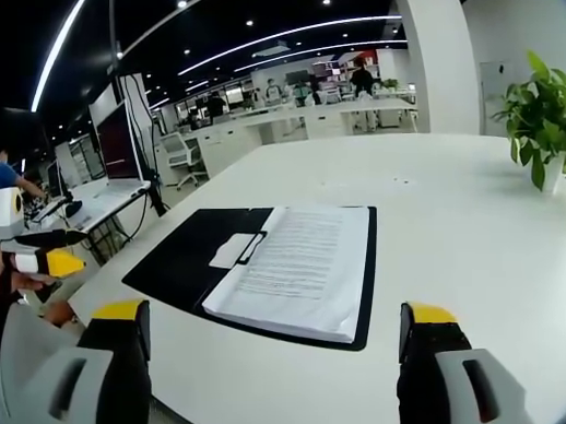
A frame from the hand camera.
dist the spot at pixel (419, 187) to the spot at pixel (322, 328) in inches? 17.2 inches.
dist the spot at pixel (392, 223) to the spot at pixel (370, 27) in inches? 272.6 inches.
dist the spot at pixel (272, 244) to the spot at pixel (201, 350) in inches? 8.8 inches.
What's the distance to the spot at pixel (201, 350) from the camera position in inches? 9.9 inches.
